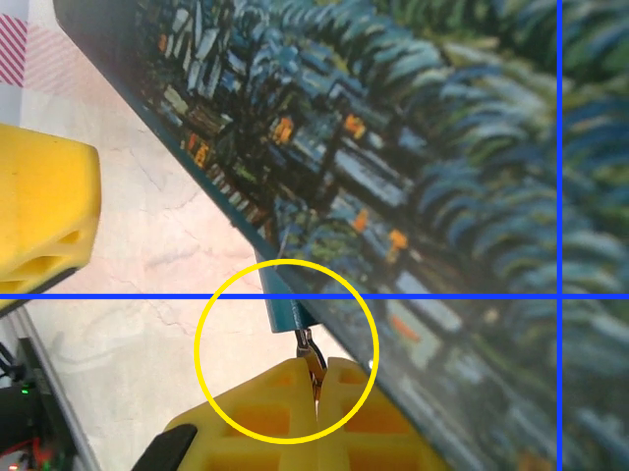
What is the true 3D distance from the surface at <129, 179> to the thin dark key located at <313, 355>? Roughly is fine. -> Around 217 millimeters.
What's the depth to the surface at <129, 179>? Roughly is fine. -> Around 256 millimeters.
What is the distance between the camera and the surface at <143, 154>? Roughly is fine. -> Around 243 millimeters.
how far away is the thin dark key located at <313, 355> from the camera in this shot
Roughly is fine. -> Around 88 millimeters.
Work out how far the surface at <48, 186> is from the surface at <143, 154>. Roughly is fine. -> Around 174 millimeters.
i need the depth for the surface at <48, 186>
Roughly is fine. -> Around 81 millimeters.
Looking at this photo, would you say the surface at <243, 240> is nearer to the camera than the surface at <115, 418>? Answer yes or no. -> Yes.
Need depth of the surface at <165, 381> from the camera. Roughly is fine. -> Around 218 millimeters.
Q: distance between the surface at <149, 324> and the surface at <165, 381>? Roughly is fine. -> Around 37 millimeters.
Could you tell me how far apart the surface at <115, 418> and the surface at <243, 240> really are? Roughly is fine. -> Around 190 millimeters.
